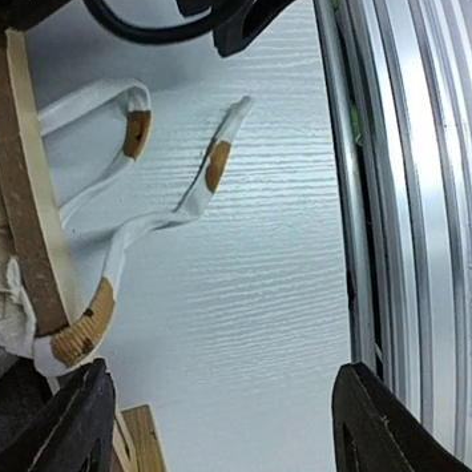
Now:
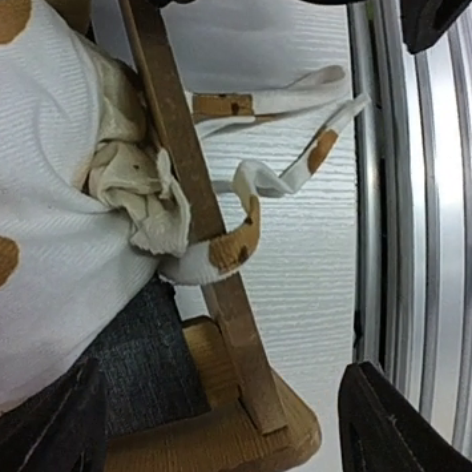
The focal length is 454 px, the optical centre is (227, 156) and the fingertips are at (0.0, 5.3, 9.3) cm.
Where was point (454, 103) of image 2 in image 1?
[421, 69]
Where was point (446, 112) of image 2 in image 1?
[414, 85]
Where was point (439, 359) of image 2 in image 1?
[434, 322]
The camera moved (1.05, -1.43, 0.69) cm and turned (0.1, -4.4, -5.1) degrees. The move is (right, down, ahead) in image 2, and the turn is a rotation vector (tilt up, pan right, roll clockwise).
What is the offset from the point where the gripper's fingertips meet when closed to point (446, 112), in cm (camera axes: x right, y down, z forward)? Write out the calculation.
Match in image 1: (414, 85)
Lens distortion: too large to triangulate
Estimated depth: about 25.4 cm
Right of the camera: about 13.3 cm
Down from the camera: about -2.7 cm
From the fingertips = (right, down, depth) - fingertips = (13.3, -2.7, 25.4) - (0.0, 5.3, 9.3) = (13.3, -8.0, 16.1) cm
If I closed now, would that point be between the fingertips? no
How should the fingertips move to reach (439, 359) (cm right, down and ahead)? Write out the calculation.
Match in image 1: (434, 322)
Lens distortion: too large to triangulate
Estimated depth: about 23.2 cm
Right of the camera: about 12.6 cm
Down from the camera: about 12.1 cm
From the fingertips = (right, down, depth) - fingertips = (12.6, 12.1, 23.2) - (0.0, 5.3, 9.3) = (12.6, 6.8, 13.9) cm
If I closed now, would that point be between the fingertips? no
